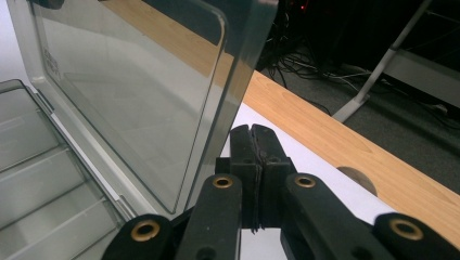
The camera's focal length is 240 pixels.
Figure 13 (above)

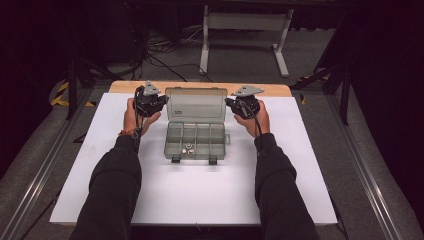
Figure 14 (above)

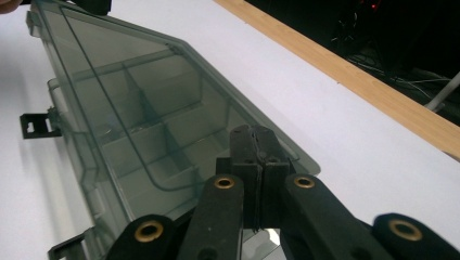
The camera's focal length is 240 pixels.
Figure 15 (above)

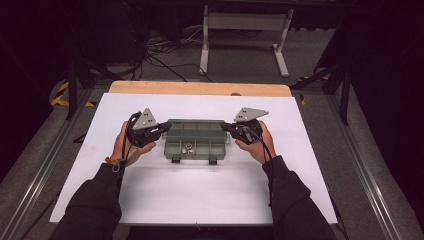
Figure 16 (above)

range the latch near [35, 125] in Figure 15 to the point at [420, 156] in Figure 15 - 0.35 meters
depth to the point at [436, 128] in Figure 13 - 1.47 meters
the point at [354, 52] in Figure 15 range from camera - 1.75 meters
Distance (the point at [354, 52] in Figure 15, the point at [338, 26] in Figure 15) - 0.39 meters
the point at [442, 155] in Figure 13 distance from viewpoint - 1.30 meters
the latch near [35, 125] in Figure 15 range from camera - 0.18 meters
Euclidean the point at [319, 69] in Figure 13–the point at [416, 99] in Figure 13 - 0.75 meters
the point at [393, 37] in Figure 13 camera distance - 1.38 meters
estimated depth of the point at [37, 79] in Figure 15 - 0.27 meters
